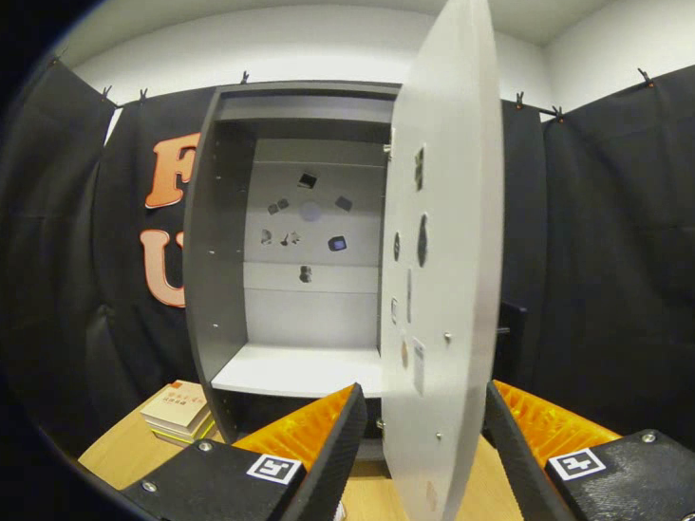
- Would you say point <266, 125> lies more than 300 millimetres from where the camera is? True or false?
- true
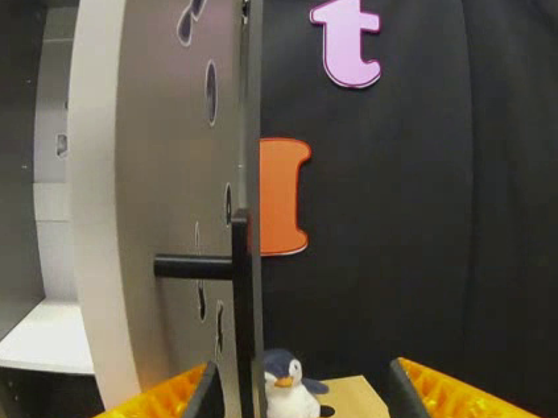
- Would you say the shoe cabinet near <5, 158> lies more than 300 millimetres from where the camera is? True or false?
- true
